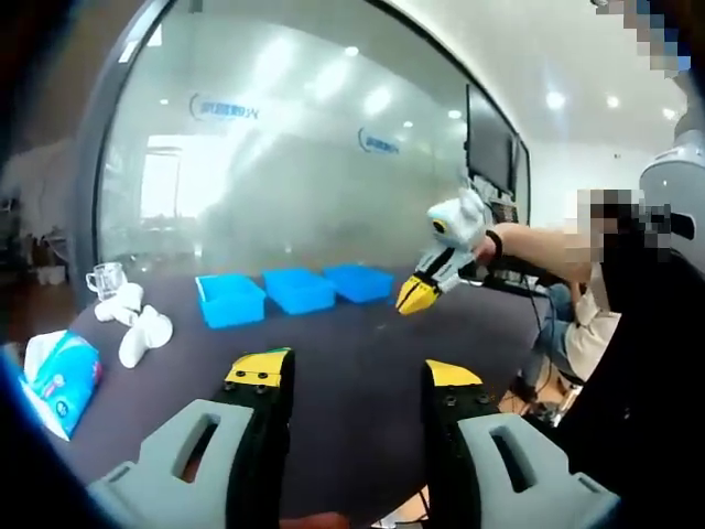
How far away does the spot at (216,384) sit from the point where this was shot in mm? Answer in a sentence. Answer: The depth of the spot at (216,384) is 204 mm.
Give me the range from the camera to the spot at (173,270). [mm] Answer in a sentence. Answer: The image puts the spot at (173,270) at a depth of 536 mm.
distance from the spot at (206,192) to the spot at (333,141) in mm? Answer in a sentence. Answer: The spot at (206,192) and the spot at (333,141) are 485 mm apart.
